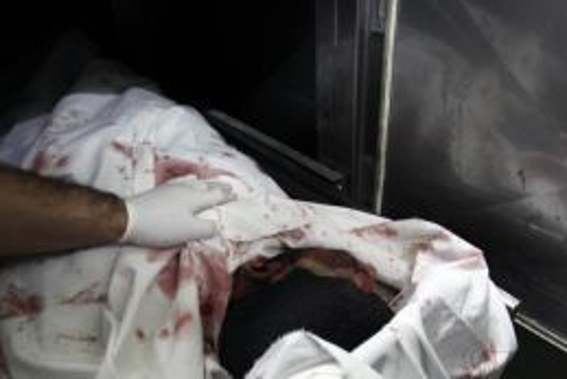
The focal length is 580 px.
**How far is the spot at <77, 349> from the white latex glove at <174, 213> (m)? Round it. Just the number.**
0.23

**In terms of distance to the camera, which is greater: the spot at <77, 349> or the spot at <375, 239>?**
spot at <375, 239>

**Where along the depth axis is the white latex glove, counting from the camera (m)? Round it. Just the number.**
0.85

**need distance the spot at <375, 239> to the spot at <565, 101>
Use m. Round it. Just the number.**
0.34

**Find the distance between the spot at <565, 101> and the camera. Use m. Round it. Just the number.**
0.85

